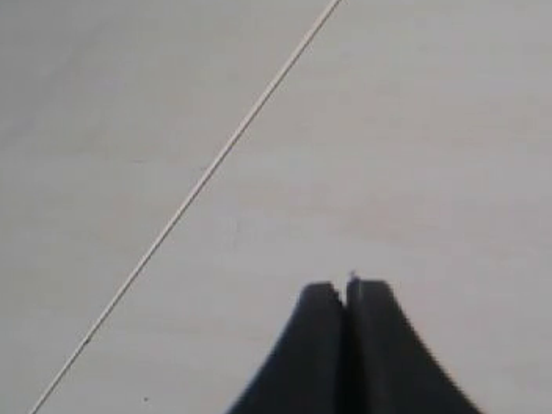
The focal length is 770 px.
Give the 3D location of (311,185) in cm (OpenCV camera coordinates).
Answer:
(1.9, -1.2, 42.4)

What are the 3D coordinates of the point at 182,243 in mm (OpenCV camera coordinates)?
(-51, 20, 432)

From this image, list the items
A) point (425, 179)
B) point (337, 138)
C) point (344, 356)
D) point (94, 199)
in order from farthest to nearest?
point (94, 199) → point (337, 138) → point (425, 179) → point (344, 356)

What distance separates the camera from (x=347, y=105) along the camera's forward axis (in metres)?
0.467

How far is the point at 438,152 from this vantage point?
15.88 inches

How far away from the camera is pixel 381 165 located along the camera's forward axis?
41.4 centimetres

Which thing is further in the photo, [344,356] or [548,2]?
[548,2]

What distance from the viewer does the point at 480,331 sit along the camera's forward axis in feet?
1.033

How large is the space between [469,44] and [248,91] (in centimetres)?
15.2

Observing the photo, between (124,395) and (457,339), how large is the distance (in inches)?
6.08

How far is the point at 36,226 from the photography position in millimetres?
503

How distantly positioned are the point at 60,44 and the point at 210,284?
398 millimetres

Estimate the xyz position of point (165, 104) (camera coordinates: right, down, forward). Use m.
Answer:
(-0.079, -0.074, 0.555)

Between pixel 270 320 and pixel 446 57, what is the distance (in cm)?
20.5

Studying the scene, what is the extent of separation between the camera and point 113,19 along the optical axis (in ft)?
2.317

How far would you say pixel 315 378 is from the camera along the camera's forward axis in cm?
8.9

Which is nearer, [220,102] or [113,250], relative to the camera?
[113,250]

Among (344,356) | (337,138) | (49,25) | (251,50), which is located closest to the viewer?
(344,356)

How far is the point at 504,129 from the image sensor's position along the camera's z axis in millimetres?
397

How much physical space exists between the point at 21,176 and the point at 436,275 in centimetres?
33.1

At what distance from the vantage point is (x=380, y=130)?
0.437 m

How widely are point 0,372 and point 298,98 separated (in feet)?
0.751

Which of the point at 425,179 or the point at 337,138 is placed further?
the point at 337,138
